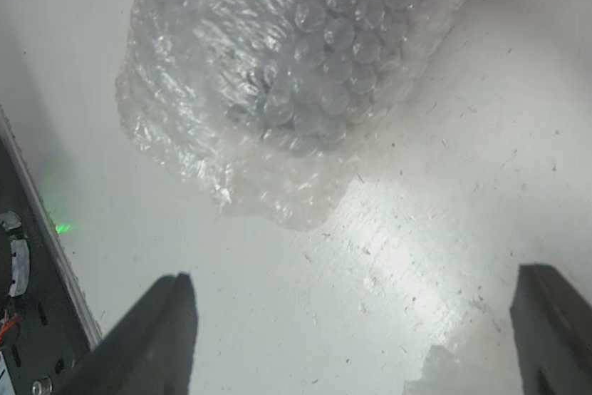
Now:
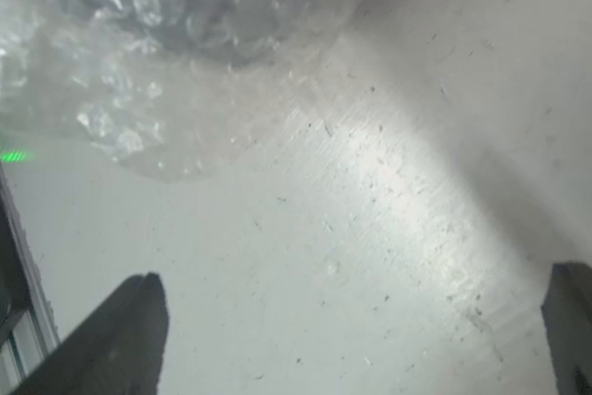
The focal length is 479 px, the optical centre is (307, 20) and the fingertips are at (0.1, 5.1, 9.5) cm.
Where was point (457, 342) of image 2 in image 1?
[467, 324]
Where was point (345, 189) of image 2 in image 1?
[376, 221]
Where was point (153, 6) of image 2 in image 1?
[276, 109]
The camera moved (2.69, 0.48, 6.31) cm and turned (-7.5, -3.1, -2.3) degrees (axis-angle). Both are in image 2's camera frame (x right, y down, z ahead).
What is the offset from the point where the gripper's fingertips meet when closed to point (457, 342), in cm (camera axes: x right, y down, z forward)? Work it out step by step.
Same point in image 1: (467, 324)
Lens distortion: small
Corrected for the turn = (467, 324) rotated by (7.5, 3.1, 2.3) degrees = (473, 253)
Shift in y = 253 - 342 = -89 px
Pixels from centre = 253 - 20 = 233 px
Depth = (focal length * move down - pixels from centre * move ahead) / shift = (479 * 0.48 - 233 * 6.31) / (-89) = (229.92 - 1470.23) / (-89) = -1240.31 / (-89) = 13.9 cm
Right of the camera ≈ 4.3 cm
Down from the camera ≈ 8.7 cm
Offset = (right, down, depth) - fingertips = (4.3, 8.7, 13.9) - (0.1, 5.1, 9.5) = (4.2, 3.6, 4.4) cm
Between the fingers? no
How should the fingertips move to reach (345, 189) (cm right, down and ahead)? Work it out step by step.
Same point in image 1: (376, 221)
Lens distortion: small
Corrected for the turn = (376, 221) rotated by (7.5, 3.1, 2.3) degrees = (392, 155)
Shift in x = 392 - 345 = 47 px
Pixels from centre = 392 - 307 = 85 px
Depth = (focal length * move right - pixels from centre * move ahead) / shift = (479 * 2.69 - 85 * 6.31) / 47 = (1288.51 - 536.35) / 47 = 752.16 / 47 = 16.0 cm
Right of the camera ≈ 1.3 cm
Down from the camera ≈ 5.3 cm
Offset = (right, down, depth) - fingertips = (1.3, 5.3, 16.0) - (0.1, 5.1, 9.5) = (1.2, 0.2, 6.5) cm
Between the fingers? no
